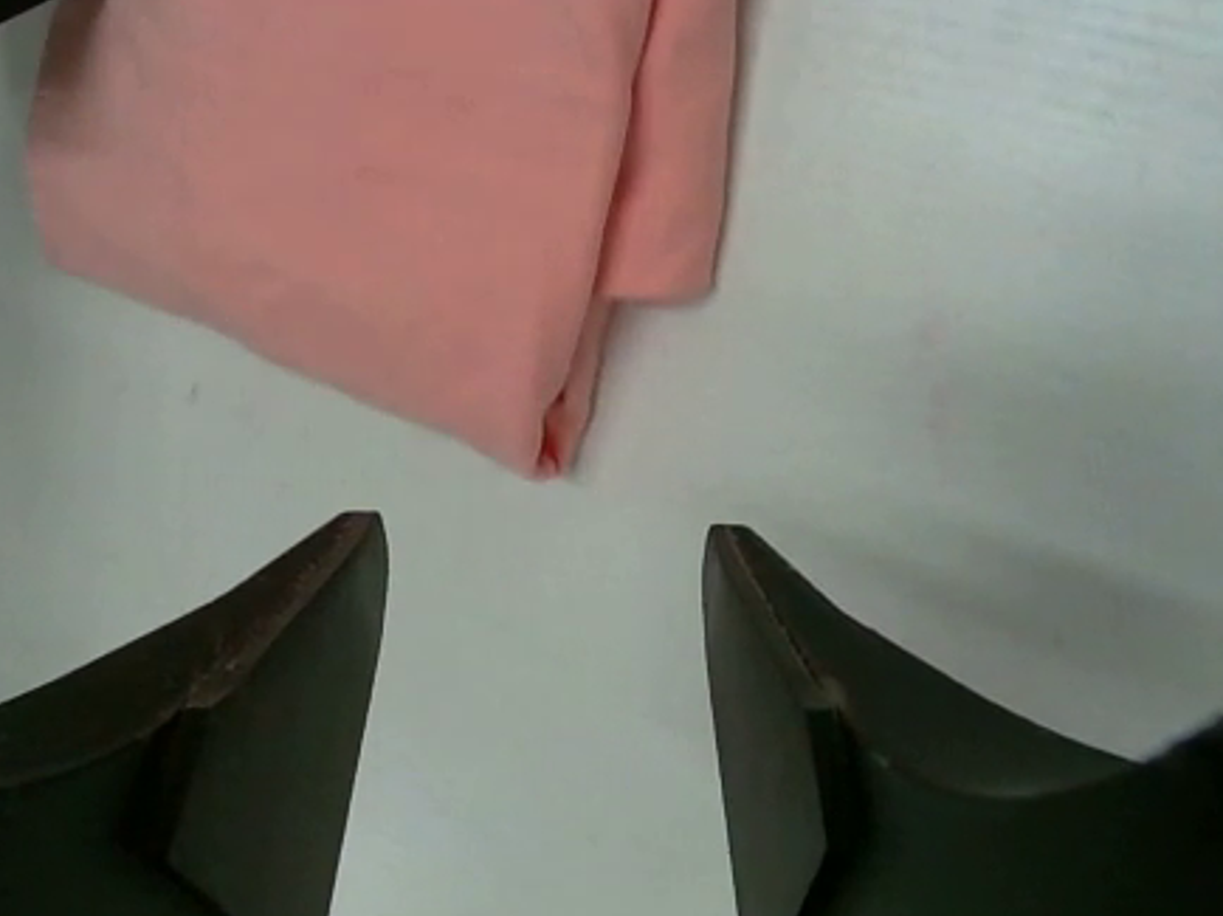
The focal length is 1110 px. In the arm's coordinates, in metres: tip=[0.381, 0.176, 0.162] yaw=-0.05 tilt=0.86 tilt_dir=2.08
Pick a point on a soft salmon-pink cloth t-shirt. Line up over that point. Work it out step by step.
Soft salmon-pink cloth t-shirt: at (381, 116)
Where the gripper would land: (876, 404)
Gap right in the image ≈ -0.136 m
Gap up in the image ≈ 0.072 m
Image right, in the arm's axes = (cos(yaw), sin(yaw)) = (cos(-0.05), sin(-0.05)) = (0.999, -0.050)
Image up, in the arm's axes = (-sin(yaw), cos(yaw)) = (0.050, 0.999)
Move = gap right × image right + gap up × image up = -0.136 × (0.999, -0.050) + 0.072 × (0.050, 0.999) = (-0.132, 0.079) m
Goal = tip + move = (0.381, 0.176) + (-0.132, 0.079) = (0.249, 0.255) m
Distance to move = √((-0.132)² + 0.079²) = 0.154 m
Already lined up (within 0.02 m)? 0.154 ≥ 0.02, so no
